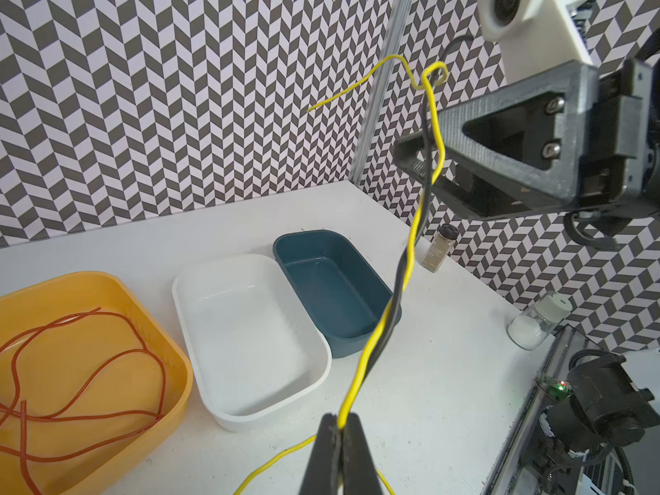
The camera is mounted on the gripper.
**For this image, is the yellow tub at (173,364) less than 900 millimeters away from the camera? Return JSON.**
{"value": true}

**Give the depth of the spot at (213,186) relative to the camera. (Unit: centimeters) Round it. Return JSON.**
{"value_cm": 69}

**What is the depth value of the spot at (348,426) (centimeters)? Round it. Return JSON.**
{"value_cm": 8}

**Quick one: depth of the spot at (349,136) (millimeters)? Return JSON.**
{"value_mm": 914}

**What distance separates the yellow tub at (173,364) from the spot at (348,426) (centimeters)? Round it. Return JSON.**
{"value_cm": 36}

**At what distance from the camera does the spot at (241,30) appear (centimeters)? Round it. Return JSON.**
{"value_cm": 57}

